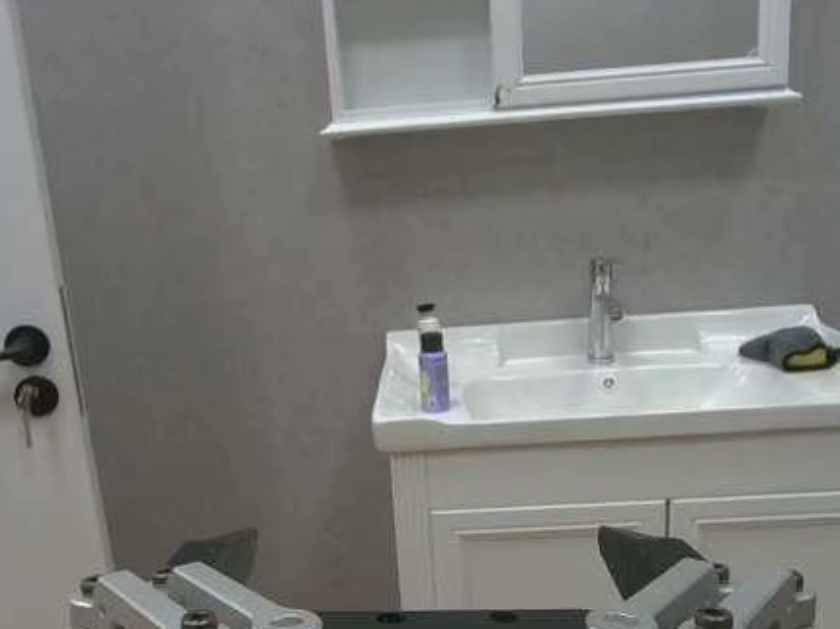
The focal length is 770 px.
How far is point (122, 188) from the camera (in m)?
1.46
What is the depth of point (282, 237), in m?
1.47
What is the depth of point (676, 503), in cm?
107.2
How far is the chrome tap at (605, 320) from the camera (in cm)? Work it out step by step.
True size ≈ 19.1 cm
Edges: (604, 364), (607, 261)
Size in pixels = √((607 - 604)² + (364 - 261)²) = 103 px
Depth = focal length × true size / size in pixels = 770 × 19.1 / 103 = 142.8 cm
